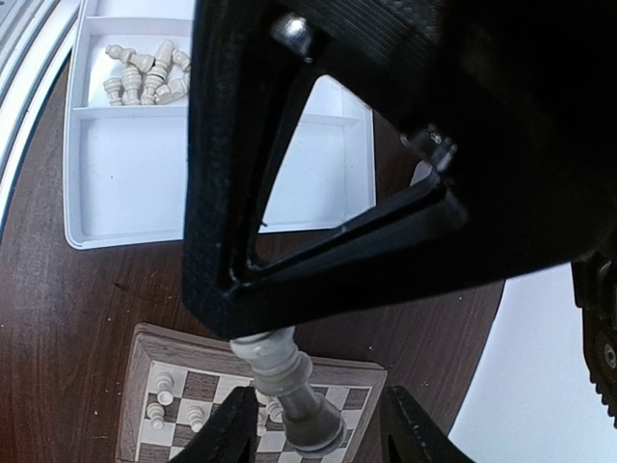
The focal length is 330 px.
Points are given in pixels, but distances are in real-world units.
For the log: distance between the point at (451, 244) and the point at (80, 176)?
11.0 inches.

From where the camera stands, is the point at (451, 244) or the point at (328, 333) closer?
The point at (451, 244).

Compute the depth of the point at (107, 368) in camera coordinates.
9.5 inches.

